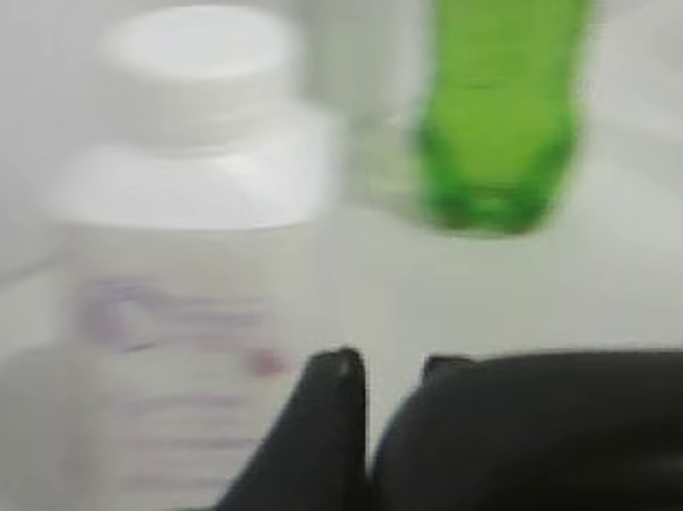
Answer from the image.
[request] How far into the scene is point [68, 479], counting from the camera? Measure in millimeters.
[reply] 281 mm
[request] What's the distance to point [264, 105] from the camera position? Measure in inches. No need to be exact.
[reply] 9 in
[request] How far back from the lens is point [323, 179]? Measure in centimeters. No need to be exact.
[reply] 23 cm
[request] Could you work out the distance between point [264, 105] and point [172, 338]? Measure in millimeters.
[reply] 52 mm
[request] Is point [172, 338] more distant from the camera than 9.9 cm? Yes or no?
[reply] Yes
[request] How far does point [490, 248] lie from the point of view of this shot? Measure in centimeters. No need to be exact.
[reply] 37 cm
